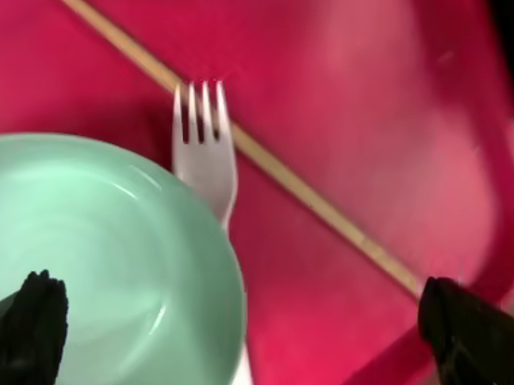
Determine if the green bowl at pixel (5, 207) sits right or left of the chopstick at pixel (154, 68) in the picture.
left
Which should be considered farther from the gripper's fingertips, the red tray at pixel (318, 8) or the fork at pixel (203, 158)?
red tray
Quick question: up or down in the image to get the gripper away from the chopstick at pixel (154, 68)?
down
Considering only the image's vertical axis, to reach the chopstick at pixel (154, 68), which way does the green bowl at pixel (5, 207) need to move?
up
